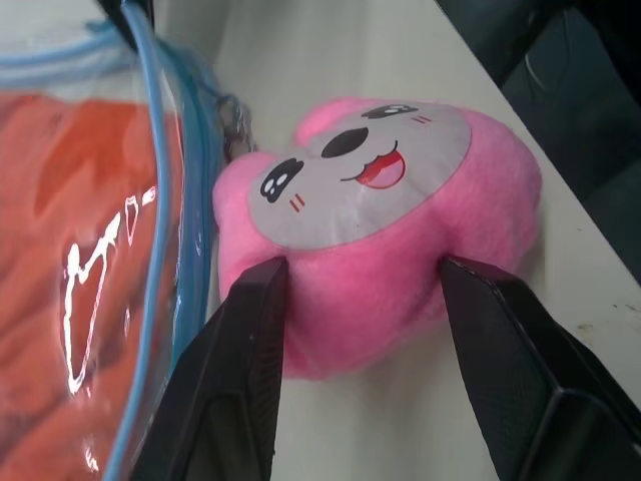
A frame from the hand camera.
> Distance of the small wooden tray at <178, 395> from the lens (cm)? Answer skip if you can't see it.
skip
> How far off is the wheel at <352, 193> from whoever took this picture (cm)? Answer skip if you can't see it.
skip
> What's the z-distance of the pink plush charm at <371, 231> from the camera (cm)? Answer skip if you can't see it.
9.1 cm
